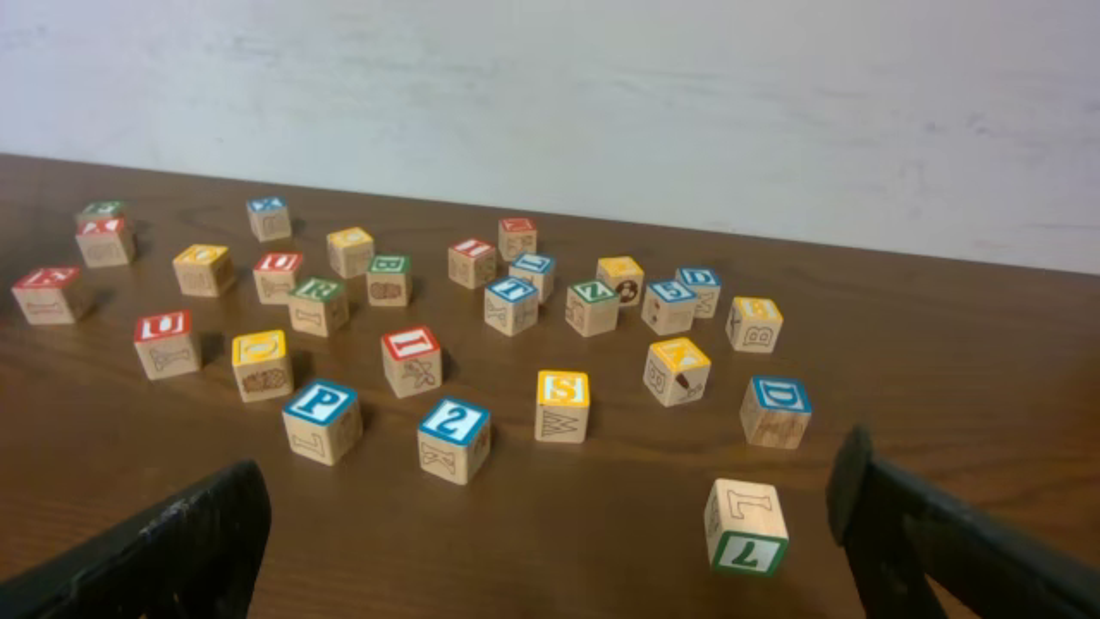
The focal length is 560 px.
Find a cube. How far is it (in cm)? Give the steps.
Position in the image: (743, 514)
Endpoints: (743, 573), (749, 484)
Apparent size = √((749 - 743)² + (573 - 484)²) = 89 px
Actual size ≈ 4.1 cm
Distance = focal length · actual size / apparent size = 560 · 4.1 / 89 = 25.8 cm
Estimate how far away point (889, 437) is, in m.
0.353
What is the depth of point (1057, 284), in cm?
55.1
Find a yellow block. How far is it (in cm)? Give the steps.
Position in the image: (258, 346)
Endpoints: (234, 351), (283, 344)
Apparent size = √((283 - 234)² + (351 - 344)²) = 49 px
Actual size ≈ 2.9 cm
Distance = focal length · actual size / apparent size = 560 · 2.9 / 49 = 33.1 cm
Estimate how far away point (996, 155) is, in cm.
53.4
